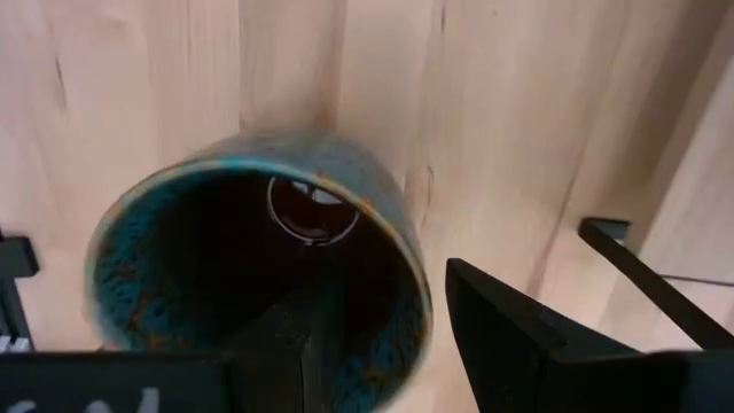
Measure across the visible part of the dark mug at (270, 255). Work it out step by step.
Physical span ≈ 8.8 cm
Edge pixels: (112, 206), (432, 306)
Span in pixels = √((432 − 112)² + (306 − 206)²) = 335 px
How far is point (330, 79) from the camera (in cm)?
18.9
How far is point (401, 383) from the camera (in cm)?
11.4
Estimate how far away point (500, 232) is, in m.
0.218
